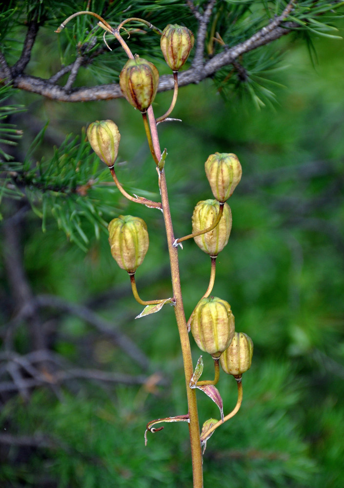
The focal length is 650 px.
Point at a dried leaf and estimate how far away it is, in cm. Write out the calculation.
Pixel: (153, 308)
Opposite edges: (135, 317), (171, 299)
Size in pixels = sqrt((171 - 135)^2 + (317 - 299)^2) = 40 px
Actual size: about 1.6 cm
Distance from the camera = focal length * actual size / size in pixels = 650 * 1.6 / 40 = 26.0 cm
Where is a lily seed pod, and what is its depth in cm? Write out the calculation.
Pixel: (212, 325)
Opposite edges: (211, 296), (214, 358)
Size in pixels = sqrt((214 - 211)^2 + (358 - 296)^2) = 62 px
Actual size: about 2.4 cm
Distance from the camera = focal length * actual size / size in pixels = 650 * 2.4 / 62 = 25.2 cm
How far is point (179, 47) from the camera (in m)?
0.27
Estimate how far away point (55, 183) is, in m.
0.34
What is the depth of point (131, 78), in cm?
24.5
